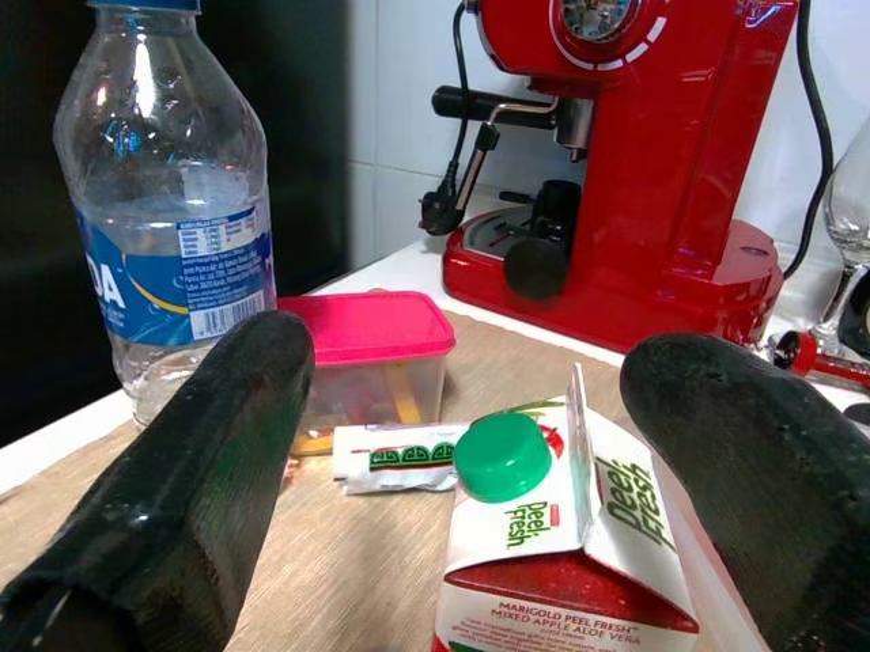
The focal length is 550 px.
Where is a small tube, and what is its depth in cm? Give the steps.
Location: (401, 455)
Endpoints: (400, 425), (401, 490)
Apparent size = sqrt((401 - 400)**2 + (490 - 425)**2) = 65 px
Physical size ~ 3.0 cm
Distance from the camera = focal length * physical size / apparent size = 550 * 3.0 / 65 = 25.4 cm
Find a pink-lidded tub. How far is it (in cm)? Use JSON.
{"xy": [360, 360], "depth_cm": 25.9}
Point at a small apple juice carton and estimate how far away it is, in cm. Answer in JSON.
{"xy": [572, 572], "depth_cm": 14.1}
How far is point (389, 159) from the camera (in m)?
0.68
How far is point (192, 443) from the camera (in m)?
0.06
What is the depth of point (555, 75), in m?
0.37
